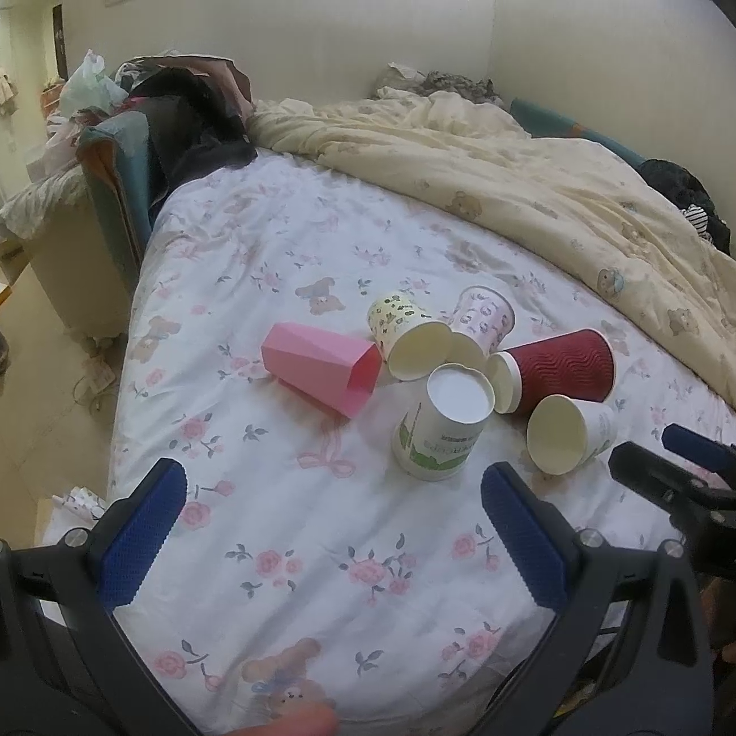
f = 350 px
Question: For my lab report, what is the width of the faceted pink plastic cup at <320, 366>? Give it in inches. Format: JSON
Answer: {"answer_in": 2.3}

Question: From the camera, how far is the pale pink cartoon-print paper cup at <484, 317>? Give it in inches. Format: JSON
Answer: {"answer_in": 12.6}

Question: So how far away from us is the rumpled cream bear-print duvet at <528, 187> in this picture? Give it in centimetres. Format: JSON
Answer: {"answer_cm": 56.0}

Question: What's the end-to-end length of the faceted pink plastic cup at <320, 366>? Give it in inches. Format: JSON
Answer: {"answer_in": 4.2}

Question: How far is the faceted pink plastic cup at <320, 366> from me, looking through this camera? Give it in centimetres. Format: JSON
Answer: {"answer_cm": 27.7}

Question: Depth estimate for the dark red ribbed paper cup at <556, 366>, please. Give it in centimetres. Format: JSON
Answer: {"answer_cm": 27.5}

